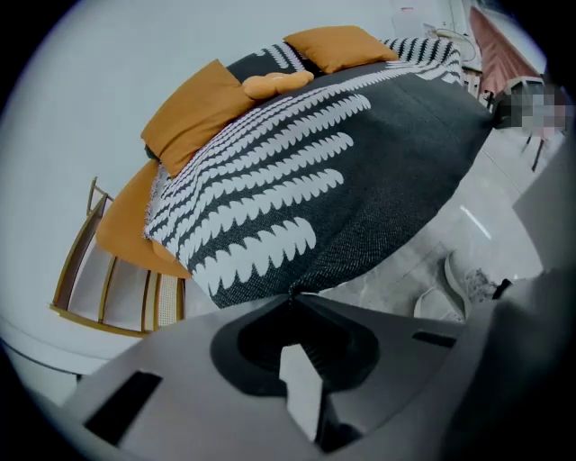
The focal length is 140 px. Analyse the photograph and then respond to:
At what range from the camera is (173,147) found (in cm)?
43.2

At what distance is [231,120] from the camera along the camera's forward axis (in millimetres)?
443

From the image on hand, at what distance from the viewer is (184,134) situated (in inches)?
16.53

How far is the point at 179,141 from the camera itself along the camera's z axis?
0.428 meters

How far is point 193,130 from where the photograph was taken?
0.421m

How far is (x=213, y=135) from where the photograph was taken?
1.490ft

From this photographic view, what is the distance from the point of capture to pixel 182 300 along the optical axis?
59.2cm
